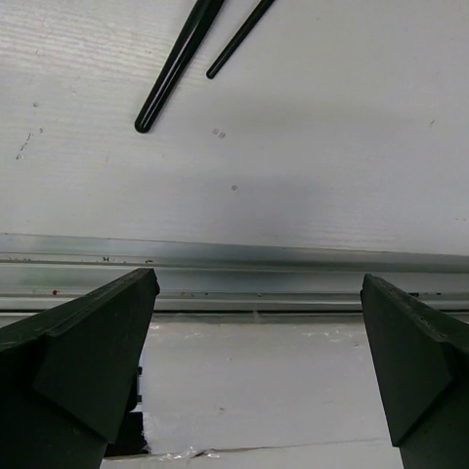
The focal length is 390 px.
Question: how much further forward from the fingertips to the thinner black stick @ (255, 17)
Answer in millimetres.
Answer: 184 millimetres

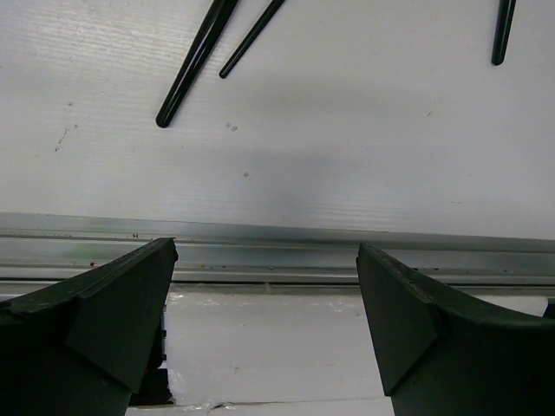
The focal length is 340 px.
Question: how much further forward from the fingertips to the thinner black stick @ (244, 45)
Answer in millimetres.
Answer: 166 millimetres

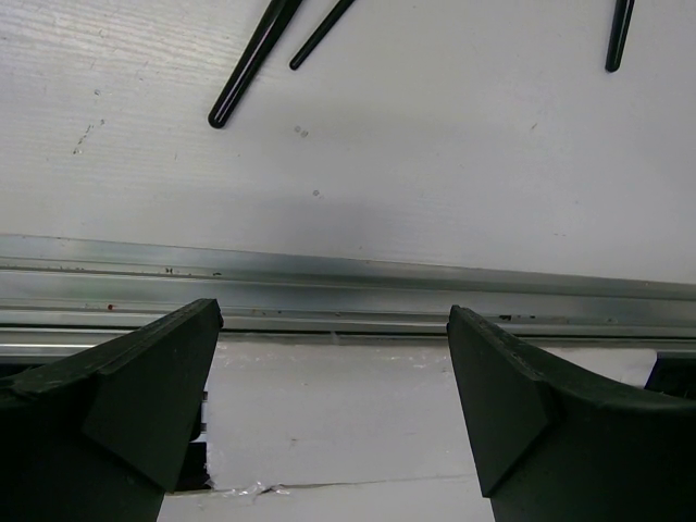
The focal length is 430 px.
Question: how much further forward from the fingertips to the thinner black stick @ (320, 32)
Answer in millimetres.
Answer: 182 millimetres

